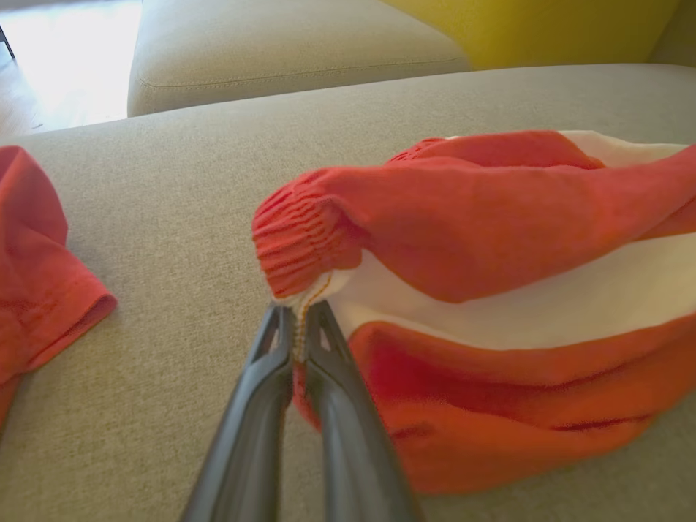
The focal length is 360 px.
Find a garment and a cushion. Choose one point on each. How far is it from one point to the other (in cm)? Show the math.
Garment: at (533, 261), depth ≈ 11.3 cm
Cushion: at (227, 47), depth ≈ 52.3 cm
Gap in the image plane ≈ 37.7 cm
Depth gap = 52.3 - 11.3 = 41.0 cm
Straight-line distance = √(gap in the image plane² + depth gap²) = √(37.7² + 41.0²) = 55.7 cm
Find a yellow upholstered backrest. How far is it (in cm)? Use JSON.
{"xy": [517, 31], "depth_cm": 55.4}
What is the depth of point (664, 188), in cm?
12.8
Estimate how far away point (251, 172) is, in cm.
23.1
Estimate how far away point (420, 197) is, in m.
0.101
